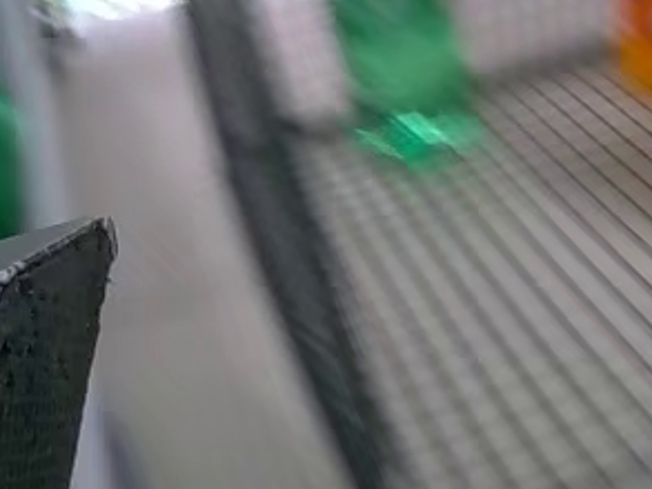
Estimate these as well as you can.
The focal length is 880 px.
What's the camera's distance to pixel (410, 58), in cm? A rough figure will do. Approximately 40 centimeters.
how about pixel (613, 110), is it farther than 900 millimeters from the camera No.
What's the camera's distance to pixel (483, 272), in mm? Approximately 360 millimeters.
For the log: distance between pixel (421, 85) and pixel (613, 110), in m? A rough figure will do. Approximately 0.11 meters.
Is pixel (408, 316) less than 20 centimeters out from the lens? No.
